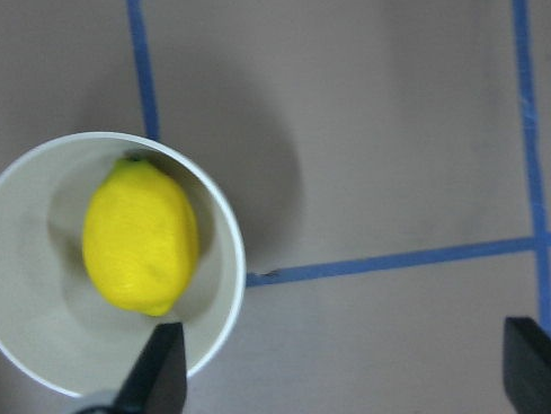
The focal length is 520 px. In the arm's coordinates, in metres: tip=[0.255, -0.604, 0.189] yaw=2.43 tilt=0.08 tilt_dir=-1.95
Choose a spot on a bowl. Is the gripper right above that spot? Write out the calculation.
Bowl: at (41, 307)
Spot straight below the gripper: (328, 220)
Offset right in the picture ~ -0.175 m
Offset up in the picture ~ -0.043 m
Picture right, in the arm's axes = (cos(yaw), sin(yaw)) = (cos(2.43), sin(2.43)) = (-0.757, 0.653)
Picture up, in the arm's axes = (-sin(yaw), cos(yaw)) = (-0.653, -0.757)
Move = offset right * picture right + offset up * picture up = -0.175 * (-0.757, 0.653) + (-0.043) * (-0.653, -0.757) = (0.161, -0.082) m
New position = tip + move = (0.255, -0.604) + (0.161, -0.082) = (0.416, -0.686) m
Distance to move = sqrt(0.161**2 + (-0.082)**2) = 0.181 m
Lined up (within 0.02 m)? 0.181 >= 0.02, so no
